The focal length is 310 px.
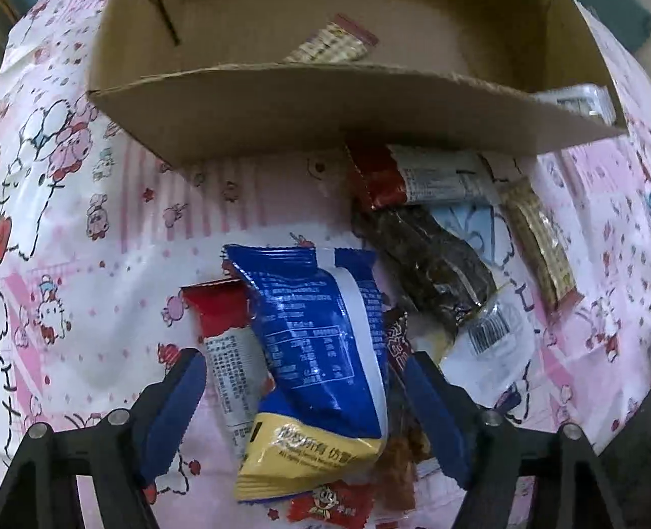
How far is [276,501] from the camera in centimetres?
11.7

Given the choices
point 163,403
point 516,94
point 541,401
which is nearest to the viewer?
point 163,403

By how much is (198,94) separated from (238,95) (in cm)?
1.3

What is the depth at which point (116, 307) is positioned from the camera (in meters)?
0.132

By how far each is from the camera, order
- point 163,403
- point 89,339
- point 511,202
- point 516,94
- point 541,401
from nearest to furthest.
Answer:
point 163,403 → point 516,94 → point 89,339 → point 541,401 → point 511,202

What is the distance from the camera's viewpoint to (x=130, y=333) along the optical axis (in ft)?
0.429

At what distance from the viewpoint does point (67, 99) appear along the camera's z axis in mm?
157

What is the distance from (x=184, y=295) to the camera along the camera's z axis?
138 millimetres

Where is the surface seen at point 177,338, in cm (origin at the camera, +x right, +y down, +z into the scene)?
(-7.1, 3.5, 13.5)

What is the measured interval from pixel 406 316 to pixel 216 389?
97 mm

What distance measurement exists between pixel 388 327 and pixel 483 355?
5.3cm

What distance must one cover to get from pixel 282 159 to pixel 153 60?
0.092 meters

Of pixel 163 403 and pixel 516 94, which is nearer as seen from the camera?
pixel 163 403

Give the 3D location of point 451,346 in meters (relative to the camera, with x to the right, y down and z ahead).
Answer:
(0.060, 0.039, 0.136)

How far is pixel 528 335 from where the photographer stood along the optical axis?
5.83 inches

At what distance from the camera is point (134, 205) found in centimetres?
14.7

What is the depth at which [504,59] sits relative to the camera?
19.9 centimetres

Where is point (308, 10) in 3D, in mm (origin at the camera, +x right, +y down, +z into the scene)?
(-9, -186, 171)

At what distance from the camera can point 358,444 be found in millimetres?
92

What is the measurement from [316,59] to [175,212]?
0.412 ft

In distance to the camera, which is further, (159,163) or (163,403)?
(159,163)

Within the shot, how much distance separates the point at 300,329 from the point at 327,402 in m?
0.027

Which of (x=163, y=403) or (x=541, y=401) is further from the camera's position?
(x=541, y=401)
